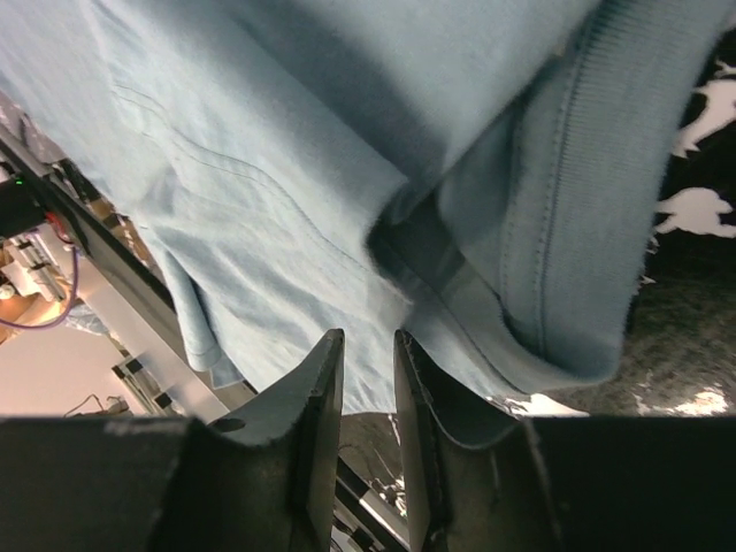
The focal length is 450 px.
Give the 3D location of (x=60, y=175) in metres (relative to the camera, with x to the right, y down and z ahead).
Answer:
(-0.317, -0.107, 0.452)

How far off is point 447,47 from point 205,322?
0.311 meters

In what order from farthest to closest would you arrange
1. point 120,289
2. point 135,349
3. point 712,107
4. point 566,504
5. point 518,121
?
1. point 135,349
2. point 120,289
3. point 518,121
4. point 712,107
5. point 566,504

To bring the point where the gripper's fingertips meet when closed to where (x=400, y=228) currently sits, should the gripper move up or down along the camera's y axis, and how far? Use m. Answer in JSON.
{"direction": "up", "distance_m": 0.035}

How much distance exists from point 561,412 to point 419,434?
2.80 inches

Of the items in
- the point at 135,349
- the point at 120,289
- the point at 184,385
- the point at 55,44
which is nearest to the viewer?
the point at 55,44

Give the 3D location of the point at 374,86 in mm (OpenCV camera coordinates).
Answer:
(0, -48, 110)

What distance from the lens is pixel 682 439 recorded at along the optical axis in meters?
0.033

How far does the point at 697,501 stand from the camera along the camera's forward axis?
3.0 cm

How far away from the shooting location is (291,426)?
2.84 inches

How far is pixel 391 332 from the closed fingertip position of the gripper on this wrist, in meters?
0.022

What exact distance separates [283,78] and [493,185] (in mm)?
61

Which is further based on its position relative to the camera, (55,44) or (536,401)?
(55,44)

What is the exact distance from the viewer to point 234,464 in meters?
0.044

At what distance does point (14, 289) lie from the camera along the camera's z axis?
4.629 ft

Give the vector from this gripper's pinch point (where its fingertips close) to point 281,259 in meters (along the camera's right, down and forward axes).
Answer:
(-0.039, -0.029, 0.050)

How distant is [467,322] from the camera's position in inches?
5.25

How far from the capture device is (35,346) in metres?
2.543

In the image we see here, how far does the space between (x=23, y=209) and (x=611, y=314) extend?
654 millimetres

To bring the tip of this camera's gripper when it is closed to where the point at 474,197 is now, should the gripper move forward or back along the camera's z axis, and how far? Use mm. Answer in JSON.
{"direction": "back", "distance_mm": 39}

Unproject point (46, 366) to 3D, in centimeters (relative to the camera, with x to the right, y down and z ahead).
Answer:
(-184.9, 48.4, 252.3)

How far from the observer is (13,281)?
140.0cm

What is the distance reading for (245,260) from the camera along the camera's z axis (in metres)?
0.220

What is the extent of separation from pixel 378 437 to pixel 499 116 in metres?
0.205

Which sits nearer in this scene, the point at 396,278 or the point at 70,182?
the point at 396,278

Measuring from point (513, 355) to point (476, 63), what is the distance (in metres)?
0.074

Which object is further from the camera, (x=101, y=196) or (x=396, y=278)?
(x=101, y=196)
